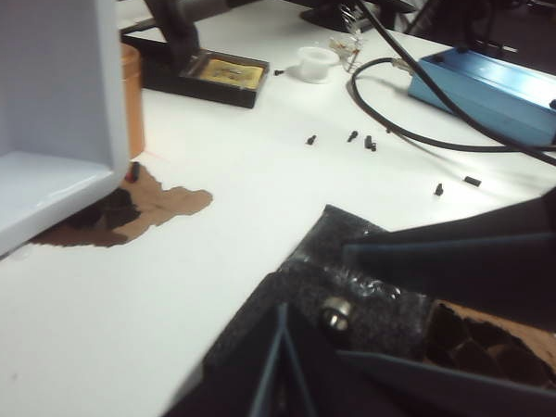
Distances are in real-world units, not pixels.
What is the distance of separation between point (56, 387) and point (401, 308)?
141 mm

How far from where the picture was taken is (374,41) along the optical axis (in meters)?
0.568

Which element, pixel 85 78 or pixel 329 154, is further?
pixel 329 154

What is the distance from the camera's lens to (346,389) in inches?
3.11

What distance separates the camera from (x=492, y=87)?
1.230 ft

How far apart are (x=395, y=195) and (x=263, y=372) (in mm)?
229

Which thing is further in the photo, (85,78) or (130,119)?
(130,119)

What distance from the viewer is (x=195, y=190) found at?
0.271 meters

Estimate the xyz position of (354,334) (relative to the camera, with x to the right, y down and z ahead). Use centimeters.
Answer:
(2.8, 4.7, 15.5)

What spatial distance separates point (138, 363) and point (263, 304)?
2.42 inches

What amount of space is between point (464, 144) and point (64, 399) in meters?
0.348

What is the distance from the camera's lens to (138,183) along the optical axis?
27.1cm

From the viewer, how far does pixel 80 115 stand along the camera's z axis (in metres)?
0.226

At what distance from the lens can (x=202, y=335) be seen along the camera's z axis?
19.1 centimetres

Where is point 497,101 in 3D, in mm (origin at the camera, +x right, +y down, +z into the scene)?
(195, -95, 375)

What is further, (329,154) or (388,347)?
(329,154)

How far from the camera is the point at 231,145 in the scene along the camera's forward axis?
1.052 ft

